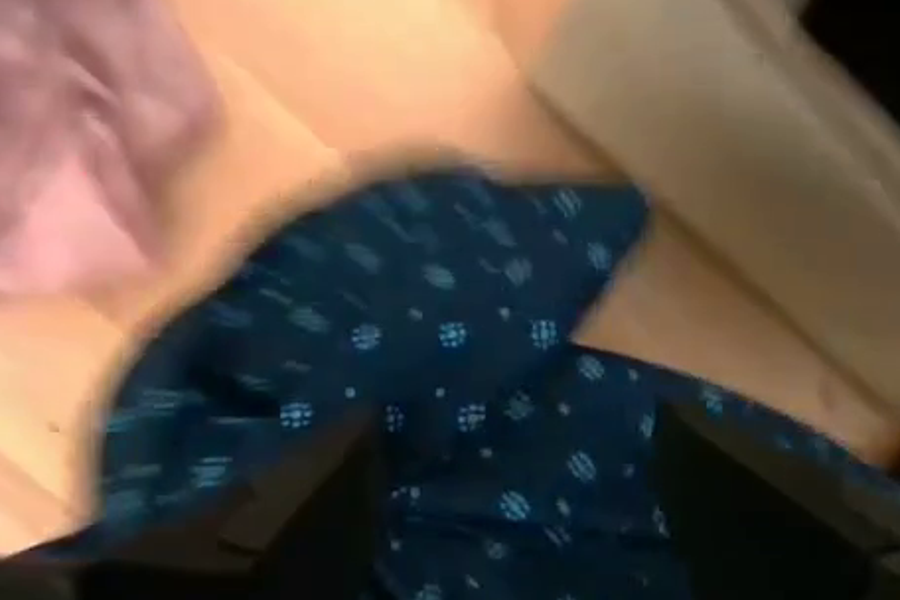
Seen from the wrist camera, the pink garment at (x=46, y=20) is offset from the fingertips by 22 centimeters to the left.
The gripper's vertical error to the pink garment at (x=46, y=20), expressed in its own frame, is 8 centimeters up.
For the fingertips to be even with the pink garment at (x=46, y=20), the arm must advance 25 centimeters.
